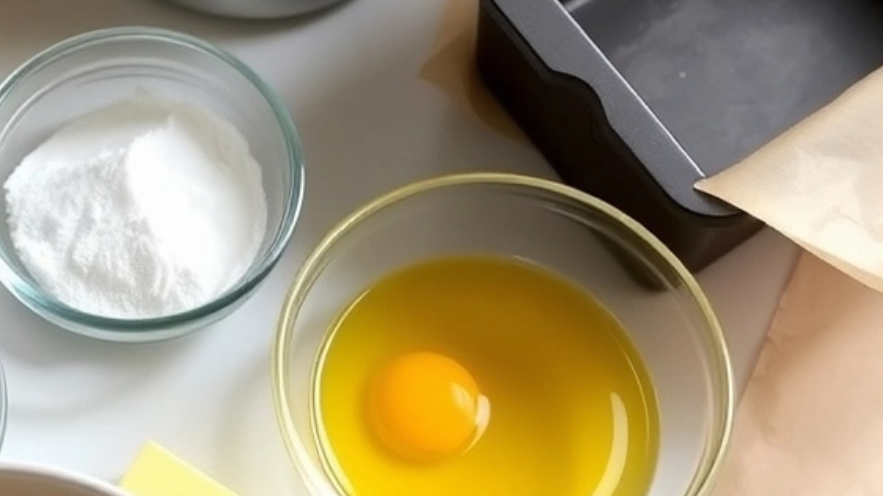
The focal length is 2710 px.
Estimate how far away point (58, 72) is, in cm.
80.7
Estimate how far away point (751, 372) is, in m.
0.78
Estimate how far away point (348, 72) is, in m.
0.82
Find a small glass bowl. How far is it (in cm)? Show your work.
Position in the image: (567, 256)
Edges: (300, 272), (732, 423)
Apparent span = √((732 - 300)² + (423 - 272)²) = 458 px
Actual span ≈ 13.1 cm
Depth = focal length · actual span / apparent span = 2710 · 13.1 / 458 = 77.5 cm
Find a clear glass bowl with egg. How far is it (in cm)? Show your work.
Position in the image: (500, 386)
Edges: (285, 306), (718, 463)
Apparent span = √((718 - 285)² + (463 - 306)²) = 461 px
Actual span ≈ 13.1 cm
Depth = focal length · actual span / apparent span = 2710 · 13.1 / 461 = 77.0 cm
